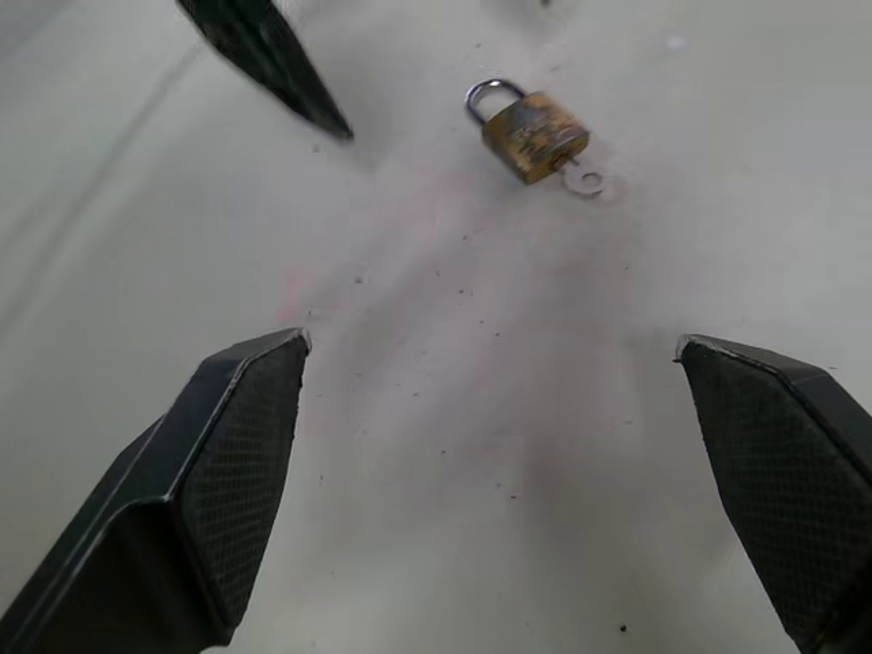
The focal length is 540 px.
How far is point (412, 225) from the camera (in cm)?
14.9
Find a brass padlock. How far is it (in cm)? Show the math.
Position in the image: (534, 135)
Edges: (494, 152), (548, 98)
Span in pixels = √((548 - 494)² + (152 - 98)²) = 76 px
Physical span ≈ 2.0 cm
Distance = focal length × physical span / span in pixels = 540 × 2.0 / 76 = 14.2 cm
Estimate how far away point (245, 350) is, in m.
0.084
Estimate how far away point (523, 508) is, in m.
0.107
